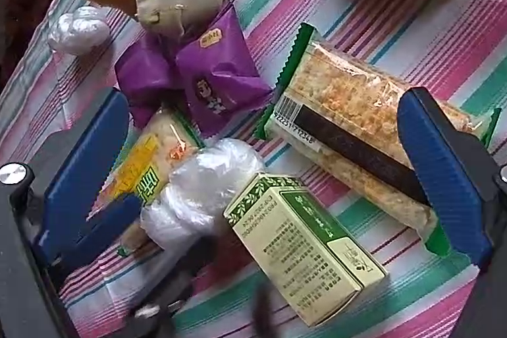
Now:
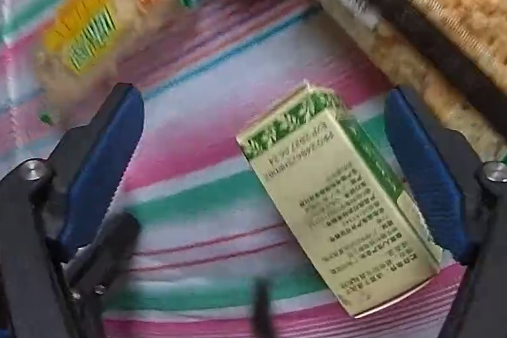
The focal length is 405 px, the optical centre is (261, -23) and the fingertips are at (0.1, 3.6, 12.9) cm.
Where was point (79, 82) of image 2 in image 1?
[141, 222]
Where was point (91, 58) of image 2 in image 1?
[145, 203]
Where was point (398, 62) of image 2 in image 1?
[340, 170]
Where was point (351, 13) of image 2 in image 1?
[304, 144]
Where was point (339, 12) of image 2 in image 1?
[297, 145]
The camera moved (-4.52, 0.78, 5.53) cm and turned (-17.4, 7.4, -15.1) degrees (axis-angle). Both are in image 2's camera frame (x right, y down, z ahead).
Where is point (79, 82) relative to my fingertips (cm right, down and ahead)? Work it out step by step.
Match in image 1: (141, 222)
Lens distortion: too large to triangulate
Depth by eye ≈ 17.5 cm
Right of the camera ≈ -8.7 cm
Down from the camera ≈ 5.0 cm
Offset = (right, down, depth) - fingertips = (-8.7, 5.0, 17.5) - (0.1, 3.6, 12.9) = (-8.8, 1.4, 4.6) cm
Between the fingers? no
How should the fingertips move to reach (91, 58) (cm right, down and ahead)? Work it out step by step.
Match in image 1: (145, 203)
Lens distortion: too large to triangulate
Depth by eye ≈ 17.2 cm
Right of the camera ≈ -7.8 cm
Down from the camera ≈ 3.7 cm
Offset = (right, down, depth) - fingertips = (-7.8, 3.7, 17.2) - (0.1, 3.6, 12.9) = (-7.9, 0.1, 4.3) cm
Between the fingers? no
